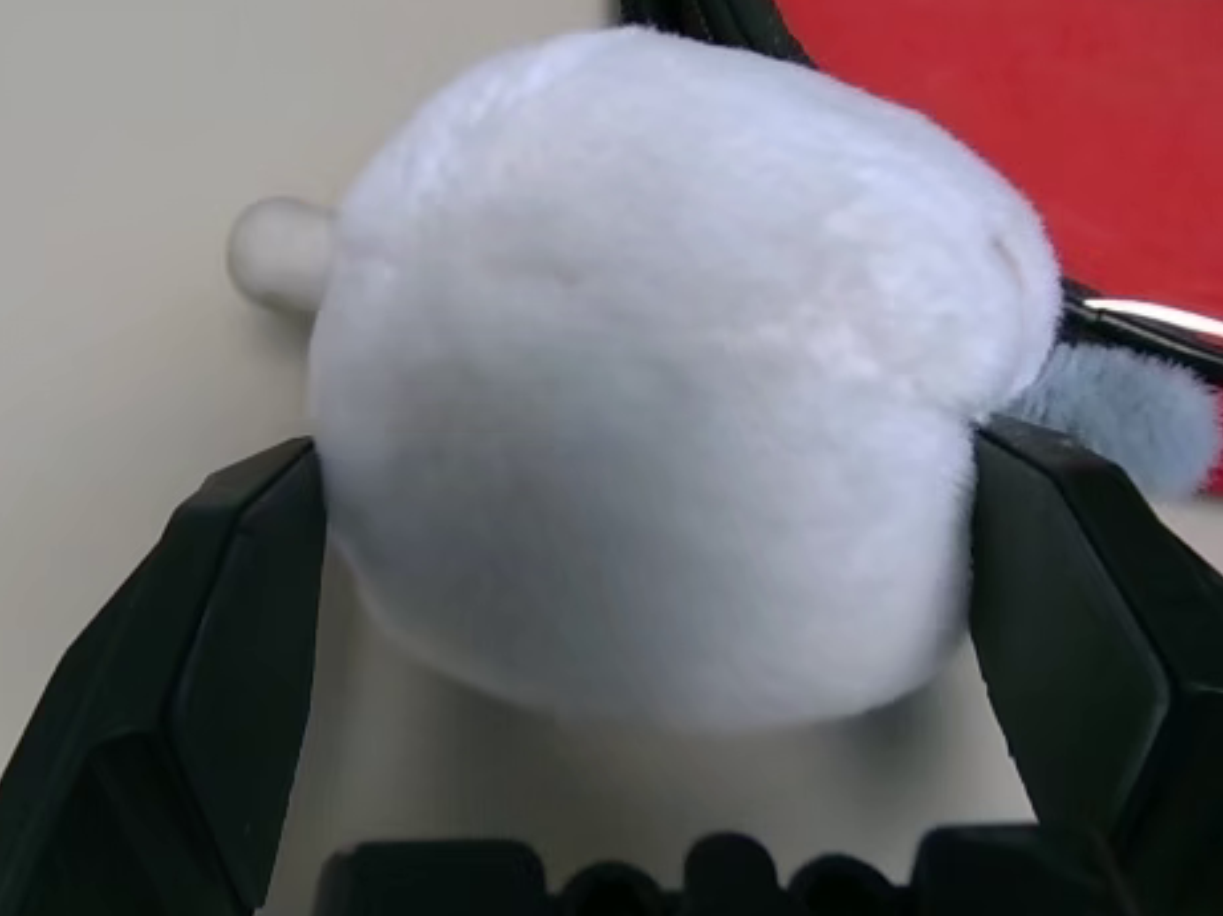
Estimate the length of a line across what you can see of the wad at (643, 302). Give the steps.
Actual size ~ 7.9 cm
Edges: (474, 67), (919, 683)
Size in the image = sqrt((919 - 474)**2 + (683 - 67)**2) = 760 px
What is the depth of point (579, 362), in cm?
10.0
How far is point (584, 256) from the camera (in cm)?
10.1
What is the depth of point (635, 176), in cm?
10.1
